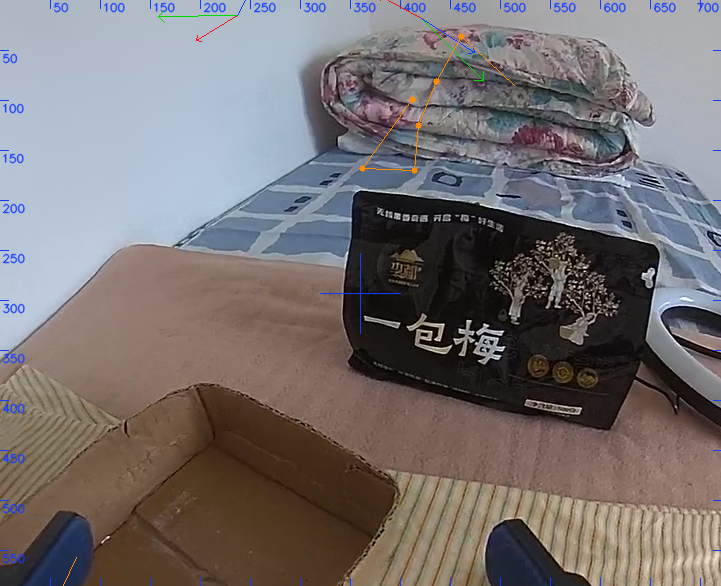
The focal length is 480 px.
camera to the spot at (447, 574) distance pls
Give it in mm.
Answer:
approx. 238 mm
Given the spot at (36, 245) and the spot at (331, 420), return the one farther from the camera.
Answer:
the spot at (36, 245)
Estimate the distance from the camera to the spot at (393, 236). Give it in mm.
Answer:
approx. 361 mm
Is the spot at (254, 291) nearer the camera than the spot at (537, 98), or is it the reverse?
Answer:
the spot at (254, 291)
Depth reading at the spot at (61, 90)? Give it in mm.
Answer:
approx. 479 mm
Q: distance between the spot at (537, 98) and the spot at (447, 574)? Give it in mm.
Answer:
approx. 961 mm
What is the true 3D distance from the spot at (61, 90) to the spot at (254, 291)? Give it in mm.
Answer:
approx. 369 mm
